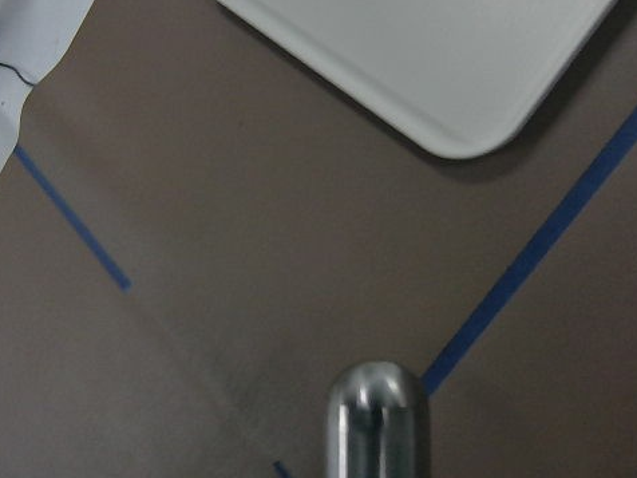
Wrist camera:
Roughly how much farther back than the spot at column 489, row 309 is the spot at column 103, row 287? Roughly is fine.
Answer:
15 cm
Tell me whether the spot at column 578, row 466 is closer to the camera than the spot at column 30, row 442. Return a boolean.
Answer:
True
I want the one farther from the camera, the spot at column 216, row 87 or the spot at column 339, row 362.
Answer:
The spot at column 216, row 87
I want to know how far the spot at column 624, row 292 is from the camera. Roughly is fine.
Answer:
27 cm
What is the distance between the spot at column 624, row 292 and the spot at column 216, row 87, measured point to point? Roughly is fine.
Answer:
28 cm
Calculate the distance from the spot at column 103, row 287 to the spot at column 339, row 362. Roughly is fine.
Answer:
20 cm
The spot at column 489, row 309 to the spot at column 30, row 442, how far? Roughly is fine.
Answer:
36 cm
